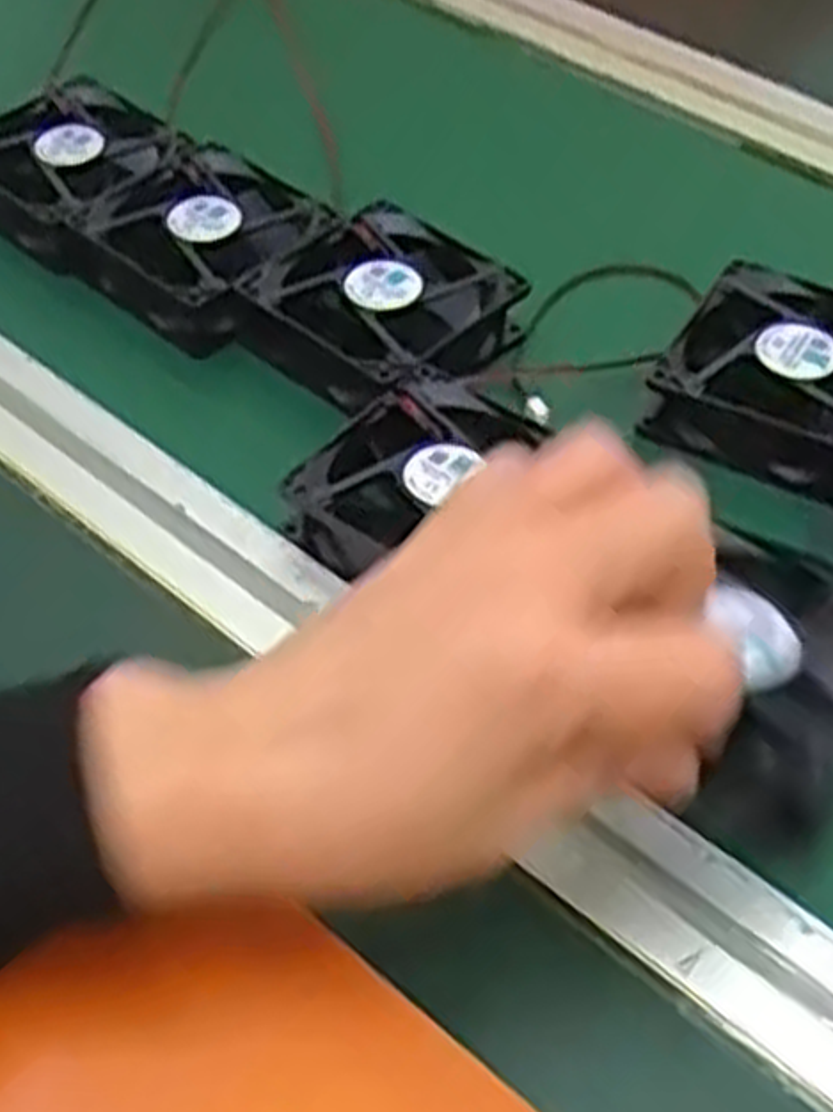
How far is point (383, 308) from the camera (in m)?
0.49
